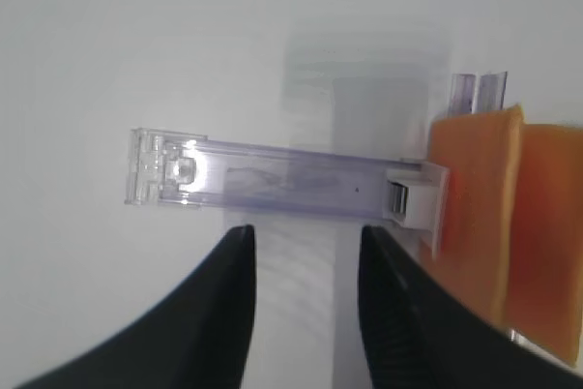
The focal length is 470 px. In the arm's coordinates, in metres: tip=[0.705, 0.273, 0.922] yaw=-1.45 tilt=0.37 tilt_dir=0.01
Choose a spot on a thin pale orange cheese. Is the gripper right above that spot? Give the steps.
Thin pale orange cheese: pixel (563, 168)
Going straight down, the gripper lands at: (294, 186)
Offset right in the image ≈ 0.097 m
Offset up in the image ≈ 0.014 m
Image right, in the arm's axes = (cos(yaw), sin(yaw)) = (cos(-1.45), sin(-1.45)) = (0.121, -0.993)
Image up, in the arm's axes = (-sin(yaw), cos(yaw)) = (0.993, 0.121)
Move = offset right × image right + offset up × image up = 0.097 × (0.121, -0.993) + 0.014 × (0.993, 0.121) = (0.026, -0.095) m
Target = tip + move = (0.705, 0.273) + (0.026, -0.095) = (0.731, 0.178) m
Distance to move = √(0.026² + (-0.095)²) = 0.098 m
Lined up (within 0.02 m)? 0.098 ≥ 0.02, so no
